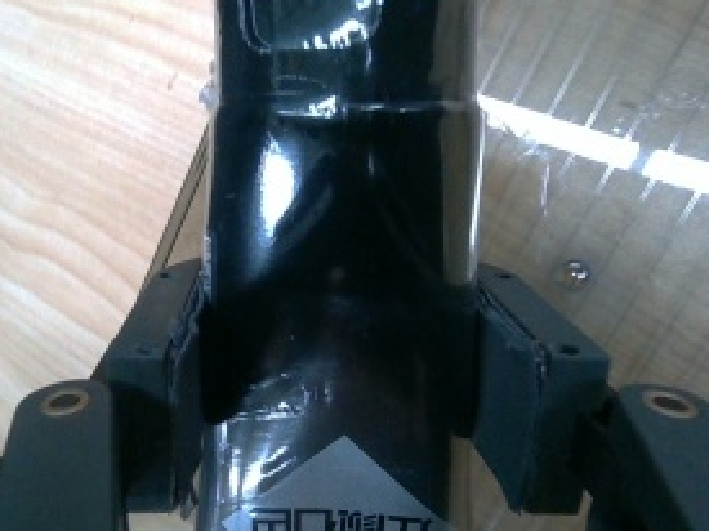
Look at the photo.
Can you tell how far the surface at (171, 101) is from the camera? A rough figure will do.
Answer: I'd say 0.21 m.
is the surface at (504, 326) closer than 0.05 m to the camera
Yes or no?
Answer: No
